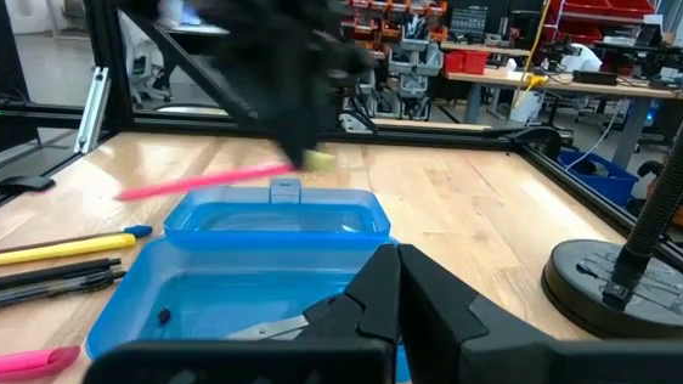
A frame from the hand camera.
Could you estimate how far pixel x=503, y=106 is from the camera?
3.69 meters
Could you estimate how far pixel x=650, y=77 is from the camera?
2.57 meters
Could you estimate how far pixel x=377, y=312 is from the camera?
0.07 meters
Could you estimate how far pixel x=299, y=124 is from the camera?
0.21 meters
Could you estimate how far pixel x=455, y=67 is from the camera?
2.01 meters
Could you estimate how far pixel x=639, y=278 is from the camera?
0.33 meters
